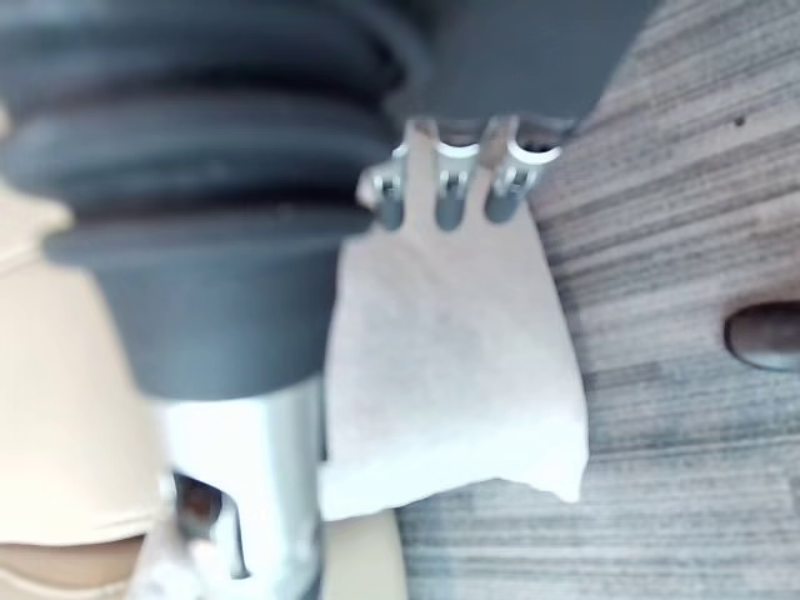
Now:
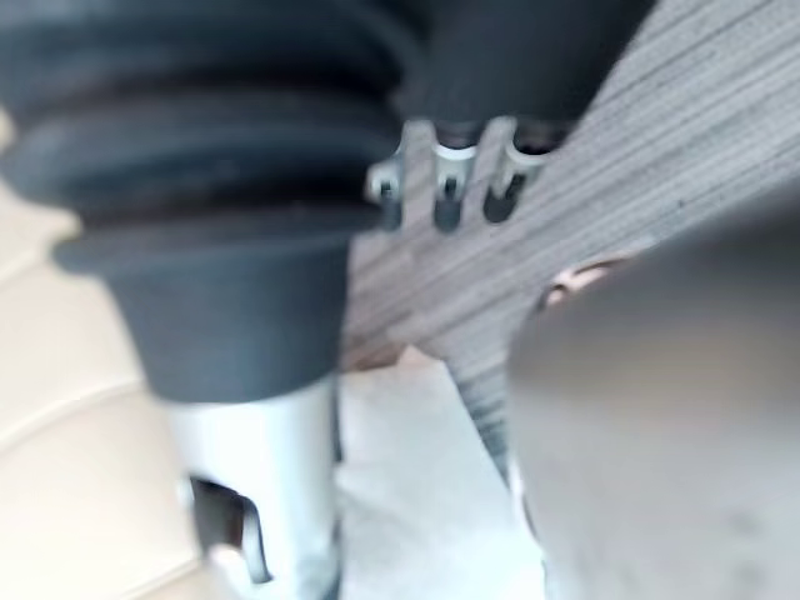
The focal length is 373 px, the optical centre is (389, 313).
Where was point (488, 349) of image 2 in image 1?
[585, 178]
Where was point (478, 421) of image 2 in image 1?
[550, 266]
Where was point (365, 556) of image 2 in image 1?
[369, 276]
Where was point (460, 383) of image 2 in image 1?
[538, 219]
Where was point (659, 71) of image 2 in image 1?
out of view
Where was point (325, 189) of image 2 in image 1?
on the gripper
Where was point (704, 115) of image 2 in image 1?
out of view
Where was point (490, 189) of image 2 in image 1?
on the gripper
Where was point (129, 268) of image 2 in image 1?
on the gripper
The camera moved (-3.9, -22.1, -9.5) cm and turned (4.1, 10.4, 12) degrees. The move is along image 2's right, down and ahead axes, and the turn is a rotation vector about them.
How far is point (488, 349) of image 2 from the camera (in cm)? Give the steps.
Same point in image 1: (585, 178)
Lens distortion: small
With the camera's turn undone = (585, 178) rotated by (-4.1, -10.4, -12) degrees = (476, 188)
Parallax in y = 188 - 349 = -161 px
Pixels from centre = 188 - 313 = -125 px
Depth = (focal length · move down - pixels from centre · move ahead) / parallax = (373 · (-22.1) - (-125) · (-9.5)) / (-161) = (-8243.3 - 1187.5) / (-161) = -9430.8 / (-161) = 58.6 cm
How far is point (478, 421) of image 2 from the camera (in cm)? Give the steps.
Same point in image 1: (550, 266)
Lens distortion: small
With the camera's turn undone = (550, 266) rotated by (-4.1, -10.4, -12) degrees = (465, 271)
Parallax in y = 271 - 421 = -150 px
Pixels from centre = 271 - 313 = -42 px
Depth = (focal length · move down - pixels from centre · move ahead) / parallax = (373 · (-22.1) - (-42) · (-9.5)) / (-150) = (-8243.3 - 399) / (-150) = -8642.3 / (-150) = 57.6 cm
